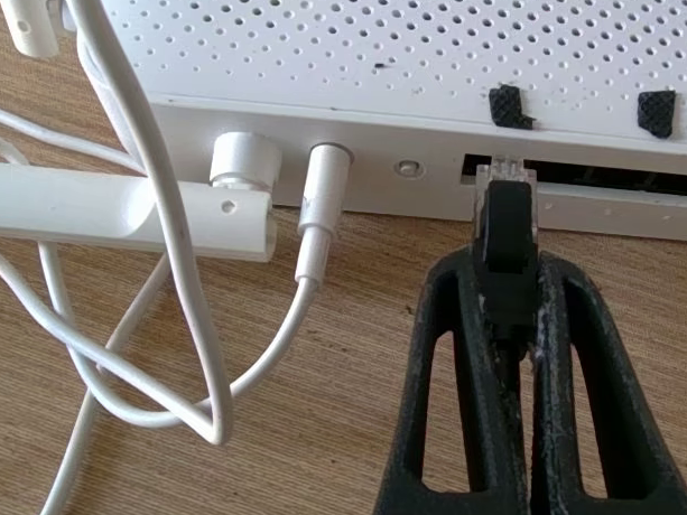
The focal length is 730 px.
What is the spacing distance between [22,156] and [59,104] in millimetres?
27

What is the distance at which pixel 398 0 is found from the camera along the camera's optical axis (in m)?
0.145

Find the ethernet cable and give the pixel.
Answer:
(502,224)

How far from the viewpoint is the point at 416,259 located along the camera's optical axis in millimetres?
160

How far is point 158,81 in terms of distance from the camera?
0.465ft

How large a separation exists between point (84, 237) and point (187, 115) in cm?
2.9

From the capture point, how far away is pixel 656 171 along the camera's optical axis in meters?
0.140

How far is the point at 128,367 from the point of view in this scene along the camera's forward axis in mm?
135

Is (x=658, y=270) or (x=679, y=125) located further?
(x=658, y=270)

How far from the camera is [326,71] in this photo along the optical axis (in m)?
0.139

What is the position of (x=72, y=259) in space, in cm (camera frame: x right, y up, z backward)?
(-5.7, -0.1, -16.4)

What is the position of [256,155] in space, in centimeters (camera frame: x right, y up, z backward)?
(-1.6, 1.9, -14.3)

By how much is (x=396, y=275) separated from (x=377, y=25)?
0.051 metres

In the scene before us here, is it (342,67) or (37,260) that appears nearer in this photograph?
(342,67)

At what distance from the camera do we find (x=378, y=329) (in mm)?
153

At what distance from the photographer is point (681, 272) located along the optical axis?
15.5 centimetres

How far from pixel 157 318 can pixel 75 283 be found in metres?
0.019
